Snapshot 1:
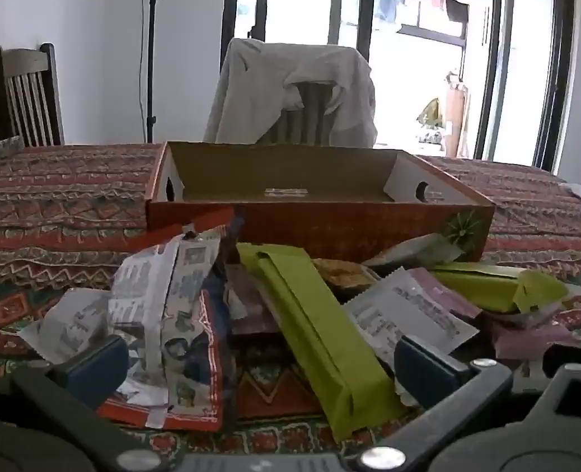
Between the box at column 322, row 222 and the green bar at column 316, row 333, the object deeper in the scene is the box.
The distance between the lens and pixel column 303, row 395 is 0.241 metres.
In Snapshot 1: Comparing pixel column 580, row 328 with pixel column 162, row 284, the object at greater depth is pixel column 580, row 328.
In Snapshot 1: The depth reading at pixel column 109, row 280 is 0.332 metres.
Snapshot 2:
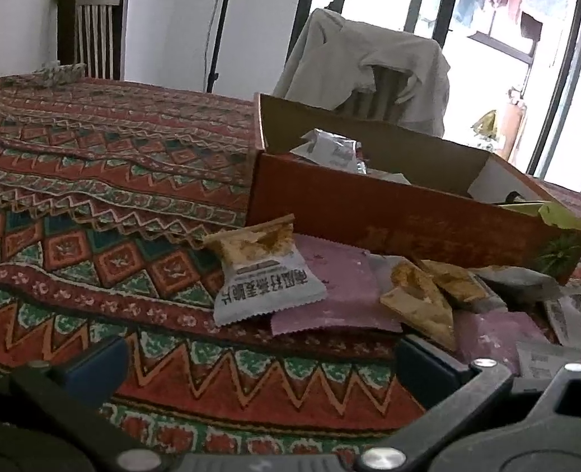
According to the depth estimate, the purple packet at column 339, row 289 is 0.240 metres from the camera.
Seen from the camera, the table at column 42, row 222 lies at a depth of 0.264 metres.
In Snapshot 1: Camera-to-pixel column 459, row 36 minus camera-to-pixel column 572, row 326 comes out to 3.340 metres.
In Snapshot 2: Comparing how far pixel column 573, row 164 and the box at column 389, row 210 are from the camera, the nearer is the box at column 389, row 210.
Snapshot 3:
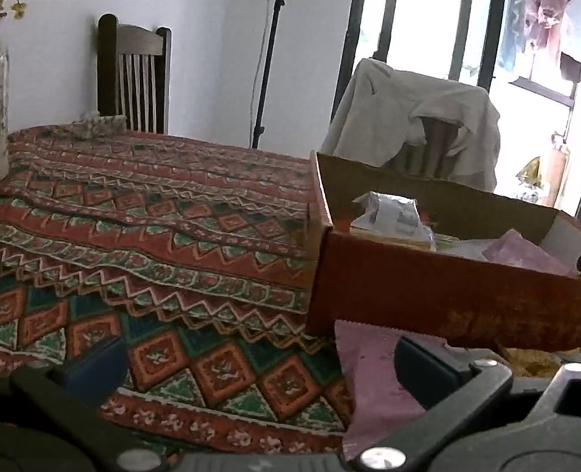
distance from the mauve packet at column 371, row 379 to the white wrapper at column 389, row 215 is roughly 0.160 metres
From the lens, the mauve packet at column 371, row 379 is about 0.199 metres away.
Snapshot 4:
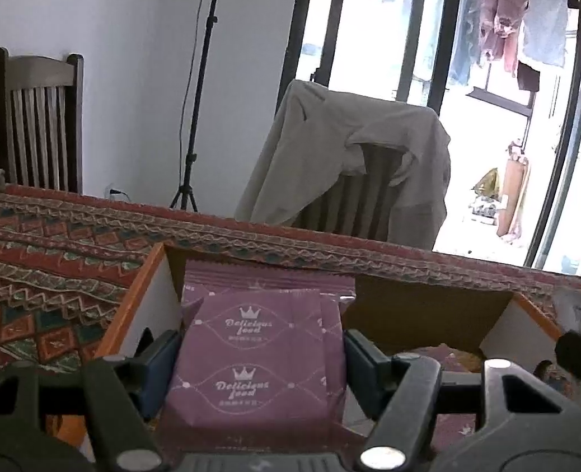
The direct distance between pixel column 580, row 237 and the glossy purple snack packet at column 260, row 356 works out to 3.008 metres.
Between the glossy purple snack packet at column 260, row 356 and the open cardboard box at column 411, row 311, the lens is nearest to the glossy purple snack packet.
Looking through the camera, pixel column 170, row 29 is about 1.627 metres away.
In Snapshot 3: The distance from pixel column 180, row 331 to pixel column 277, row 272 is 0.110 metres.
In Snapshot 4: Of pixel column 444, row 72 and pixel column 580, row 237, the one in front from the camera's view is pixel column 444, row 72.
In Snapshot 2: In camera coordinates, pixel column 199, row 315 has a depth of 0.229 metres.
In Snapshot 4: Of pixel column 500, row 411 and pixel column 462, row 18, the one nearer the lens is pixel column 500, row 411.
